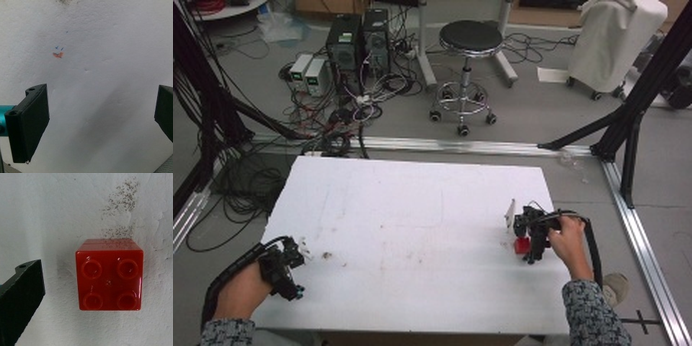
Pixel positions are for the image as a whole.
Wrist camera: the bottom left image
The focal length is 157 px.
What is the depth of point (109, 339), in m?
0.135
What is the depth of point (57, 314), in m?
0.130
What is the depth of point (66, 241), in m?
0.113
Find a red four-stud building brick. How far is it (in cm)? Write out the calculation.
Pixel: (109, 275)
Endpoints: (76, 274), (142, 274)
Span in the image = 142 - 76 = 66 px
Real span ~ 3.1 cm
Depth = focal length * real span / span in the image = 157 * 3.1 / 66 = 7.4 cm
